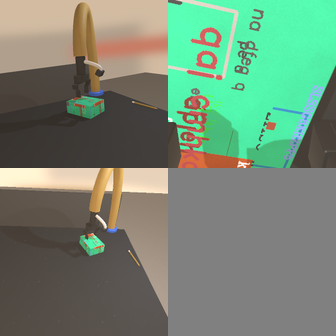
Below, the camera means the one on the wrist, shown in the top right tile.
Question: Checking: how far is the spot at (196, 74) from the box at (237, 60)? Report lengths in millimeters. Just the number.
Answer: 22

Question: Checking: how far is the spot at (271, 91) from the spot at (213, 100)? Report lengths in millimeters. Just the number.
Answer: 32

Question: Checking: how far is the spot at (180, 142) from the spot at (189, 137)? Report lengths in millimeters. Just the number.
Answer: 8

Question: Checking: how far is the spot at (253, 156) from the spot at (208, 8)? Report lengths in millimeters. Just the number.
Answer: 96

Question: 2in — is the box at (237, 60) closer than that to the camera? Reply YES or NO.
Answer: NO

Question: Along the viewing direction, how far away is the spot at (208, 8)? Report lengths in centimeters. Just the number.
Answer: 11.1

